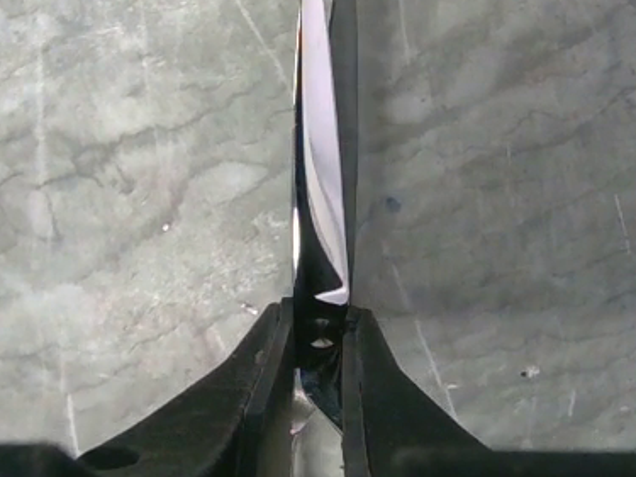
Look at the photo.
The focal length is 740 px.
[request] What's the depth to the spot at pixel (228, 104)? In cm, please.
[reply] 14.5 cm.
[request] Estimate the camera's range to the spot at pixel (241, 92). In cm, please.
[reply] 14.4 cm.
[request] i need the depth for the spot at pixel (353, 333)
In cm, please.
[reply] 12.4 cm.
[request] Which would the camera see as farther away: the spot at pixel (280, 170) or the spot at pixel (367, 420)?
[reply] The spot at pixel (280, 170).
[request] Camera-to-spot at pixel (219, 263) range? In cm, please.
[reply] 15.9 cm.
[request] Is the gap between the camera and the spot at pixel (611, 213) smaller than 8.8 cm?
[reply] No.
